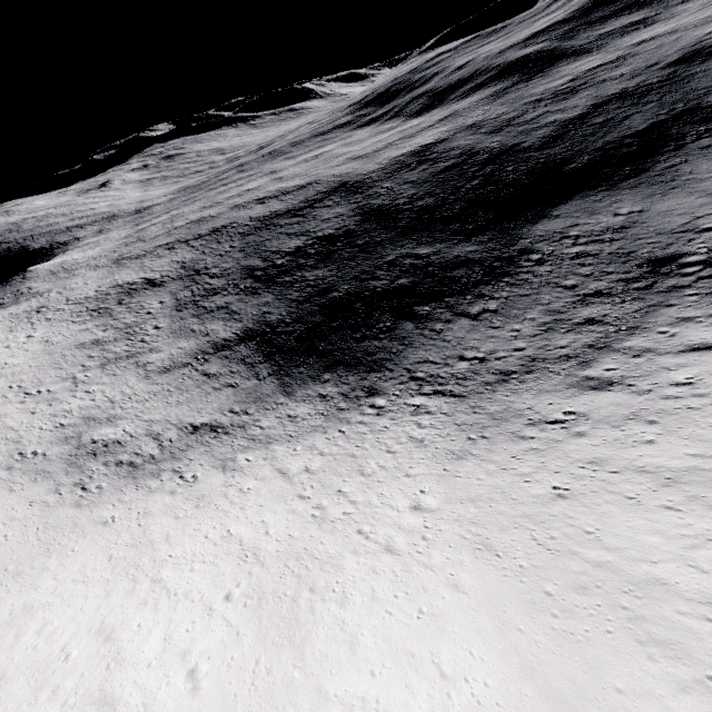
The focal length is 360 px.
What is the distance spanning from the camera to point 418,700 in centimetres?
1177

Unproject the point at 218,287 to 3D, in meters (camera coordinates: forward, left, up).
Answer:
(56.47, 21.79, 10.85)

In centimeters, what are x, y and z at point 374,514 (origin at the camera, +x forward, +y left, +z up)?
(2122, -109, -945)

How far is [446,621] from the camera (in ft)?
46.4

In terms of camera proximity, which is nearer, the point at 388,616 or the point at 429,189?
the point at 388,616

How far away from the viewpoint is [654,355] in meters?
23.0

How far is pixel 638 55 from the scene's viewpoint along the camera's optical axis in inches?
2445

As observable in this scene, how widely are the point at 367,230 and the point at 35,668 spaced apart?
5503cm

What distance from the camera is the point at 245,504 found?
25.5 meters

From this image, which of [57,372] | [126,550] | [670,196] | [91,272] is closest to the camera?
[126,550]

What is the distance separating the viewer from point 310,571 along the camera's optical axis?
1844 cm

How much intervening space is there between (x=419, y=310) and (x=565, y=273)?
14.2 metres

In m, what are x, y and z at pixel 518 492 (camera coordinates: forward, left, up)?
(19.39, -8.88, -7.42)

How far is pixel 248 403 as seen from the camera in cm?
3722

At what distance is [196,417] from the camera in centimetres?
3612

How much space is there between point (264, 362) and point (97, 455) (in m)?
17.9

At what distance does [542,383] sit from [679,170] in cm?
2995

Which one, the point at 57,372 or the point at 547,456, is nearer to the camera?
the point at 547,456

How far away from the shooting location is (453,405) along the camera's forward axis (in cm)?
2812

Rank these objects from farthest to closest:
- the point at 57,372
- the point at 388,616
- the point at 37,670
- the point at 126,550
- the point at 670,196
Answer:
the point at 57,372, the point at 670,196, the point at 126,550, the point at 37,670, the point at 388,616

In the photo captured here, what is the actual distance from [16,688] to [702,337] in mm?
40685

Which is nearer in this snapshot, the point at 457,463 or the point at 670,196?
the point at 457,463

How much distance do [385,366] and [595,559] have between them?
23081mm
